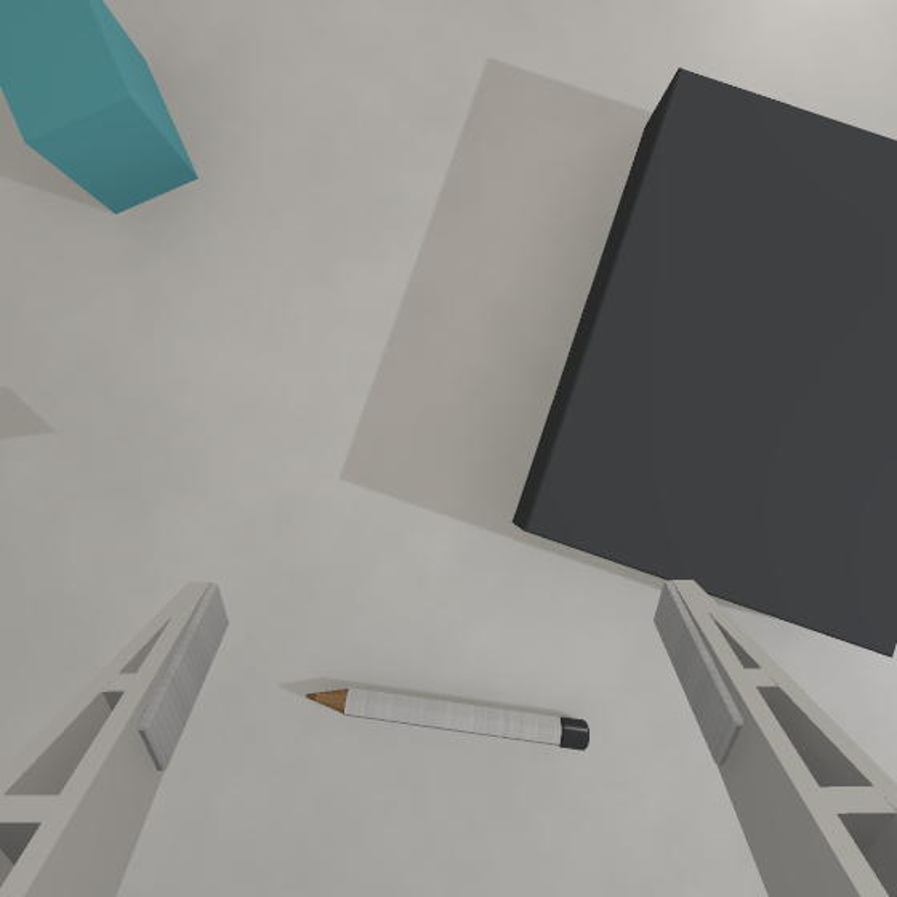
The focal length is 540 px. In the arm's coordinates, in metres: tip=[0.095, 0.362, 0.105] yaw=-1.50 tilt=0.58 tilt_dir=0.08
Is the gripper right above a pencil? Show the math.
Pencil: pixel (457, 716)
Where the gripper would land: (443, 545)
Offset right in the image ≈ 0.005 m
Offset up in the image ≈ -0.061 m
Image right, in the arm's axes = (cos(yaw), sin(yaw)) = (cos(-1.50), sin(-1.50)) = (0.071, -0.997)
Image up, in the arm's axes = (-sin(yaw), cos(yaw)) = (0.997, 0.071)
Move = offset right * image right + offset up * image up = 0.005 * (0.071, -0.997) + (-0.061) * (0.997, 0.071) = (-0.060, -0.009) m
New position = tip + move = (0.095, 0.362) + (-0.060, -0.009) = (0.035, 0.353) m
Length of the move = sqrt((-0.060)^2 + (-0.009)^2) = 0.061 m
Lined up (within 0.02 m)? 0.061 >= 0.02, so no
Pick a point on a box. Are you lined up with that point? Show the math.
Box: pixel (739, 369)
Where the gripper would land: (443, 545)
Offset right in the image ≈ 0.100 m
Offset up in the image ≈ 0.062 m
Image right, in the arm's axes = (cos(yaw), sin(yaw)) = (cos(-1.50), sin(-1.50)) = (0.071, -0.997)
Image up, in the arm's axes = (-sin(yaw), cos(yaw)) = (0.997, 0.071)
Move = offset right * image right + offset up * image up = 0.100 * (0.071, -0.997) + 0.062 * (0.997, 0.071) = (0.069, -0.095) m
New position = tip + move = (0.095, 0.362) + (0.069, -0.095) = (0.164, 0.267) m
Length of the move = sqrt(0.069^2 + (-0.095)^2) = 0.117 m
Lined up (within 0.02 m)? 0.117 >= 0.02, so no
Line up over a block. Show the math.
Block: pixel (88, 101)
Where the gripper would land: (443, 545)
Offset right in the image ≈ -0.111 m
Offset up in the image ≈ 0.145 m
Image right, in the arm's axes = (cos(yaw), sin(yaw)) = (cos(-1.50), sin(-1.50)) = (0.071, -0.997)
Image up, in the arm's axes = (-sin(yaw), cos(yaw)) = (0.997, 0.071)
Move = offset right * image right + offset up * image up = -0.111 * (0.071, -0.997) + 0.145 * (0.997, 0.071) = (0.137, 0.121) m
New position = tip + move = (0.095, 0.362) + (0.137, 0.121) = (0.232, 0.483) m
Length of the move = sqrt(0.137^2 + 0.121^2) = 0.183 m
Lined up before the move (within 0.02 m)? 0.183 >= 0.02, so no
